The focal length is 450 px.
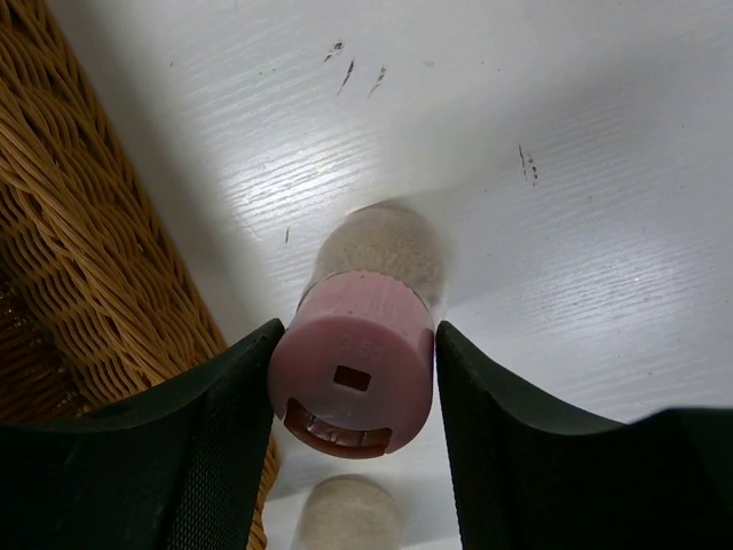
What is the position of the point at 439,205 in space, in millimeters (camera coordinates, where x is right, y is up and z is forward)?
(29, 31, 209)

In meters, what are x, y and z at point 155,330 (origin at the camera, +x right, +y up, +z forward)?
(-0.095, -0.025, 0.192)

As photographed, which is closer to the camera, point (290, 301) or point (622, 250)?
point (622, 250)

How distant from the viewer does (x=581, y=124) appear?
0.191 metres

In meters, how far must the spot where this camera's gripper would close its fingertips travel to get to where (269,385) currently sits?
0.037

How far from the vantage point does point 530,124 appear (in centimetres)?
19.3

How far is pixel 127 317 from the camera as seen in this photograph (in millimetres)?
176

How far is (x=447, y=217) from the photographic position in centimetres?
21.1

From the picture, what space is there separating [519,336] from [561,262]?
0.042 m

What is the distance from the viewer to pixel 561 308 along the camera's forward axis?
0.218 meters

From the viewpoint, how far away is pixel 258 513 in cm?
21.7

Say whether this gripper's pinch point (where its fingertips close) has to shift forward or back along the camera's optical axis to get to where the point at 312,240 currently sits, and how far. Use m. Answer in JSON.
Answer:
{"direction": "forward", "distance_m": 0.073}

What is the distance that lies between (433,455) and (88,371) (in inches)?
7.99

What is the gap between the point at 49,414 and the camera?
0.778ft

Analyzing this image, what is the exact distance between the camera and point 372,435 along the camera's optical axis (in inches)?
4.88

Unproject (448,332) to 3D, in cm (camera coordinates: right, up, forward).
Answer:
(2.1, -1.8, 13.1)

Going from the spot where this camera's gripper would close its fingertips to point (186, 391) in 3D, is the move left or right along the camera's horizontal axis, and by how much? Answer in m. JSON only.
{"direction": "left", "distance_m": 0.031}

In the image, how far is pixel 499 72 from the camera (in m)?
0.188

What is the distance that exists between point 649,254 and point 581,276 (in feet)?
0.102

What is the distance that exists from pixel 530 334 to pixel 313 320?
0.466ft

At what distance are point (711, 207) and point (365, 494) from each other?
22.7cm

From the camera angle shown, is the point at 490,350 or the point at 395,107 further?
the point at 490,350

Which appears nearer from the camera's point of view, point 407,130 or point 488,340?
point 407,130

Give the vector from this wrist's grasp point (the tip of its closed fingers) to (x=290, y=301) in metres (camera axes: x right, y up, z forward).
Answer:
(-0.039, 0.003, 0.086)

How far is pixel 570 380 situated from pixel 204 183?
0.209m
